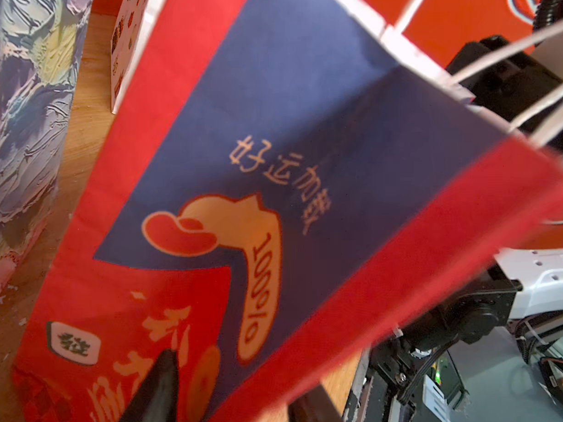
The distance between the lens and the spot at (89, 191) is 7.9 centimeters.
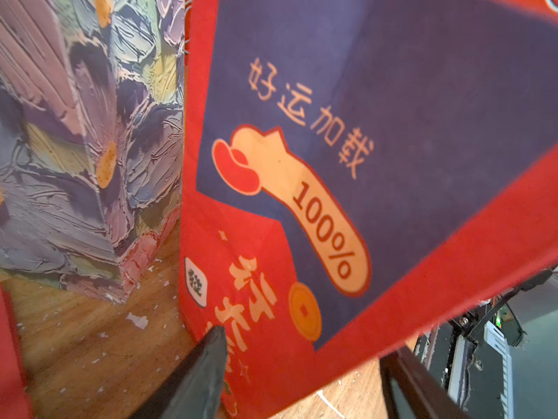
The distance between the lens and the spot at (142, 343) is 21.7 centimeters.
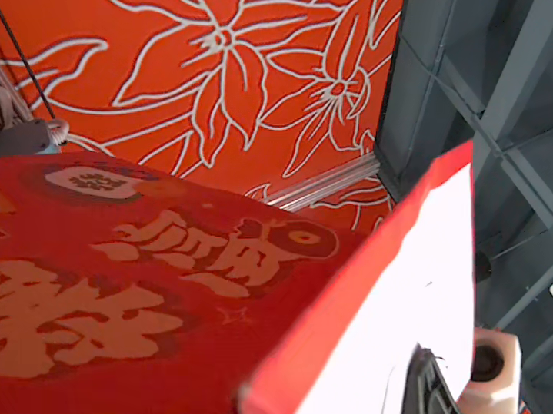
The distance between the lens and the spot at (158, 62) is 69.0 centimeters.
